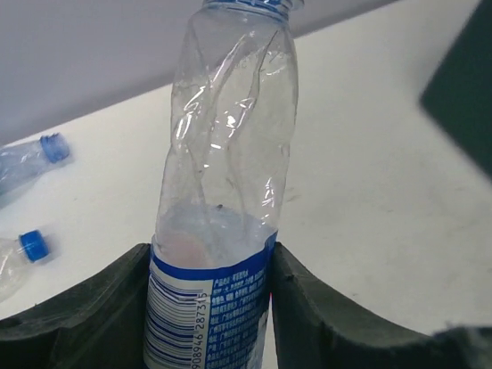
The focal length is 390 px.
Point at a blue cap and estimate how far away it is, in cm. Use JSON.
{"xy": [33, 242], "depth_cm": 38.6}
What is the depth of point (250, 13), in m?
0.111
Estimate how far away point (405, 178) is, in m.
0.458
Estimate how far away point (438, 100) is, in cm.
46.5
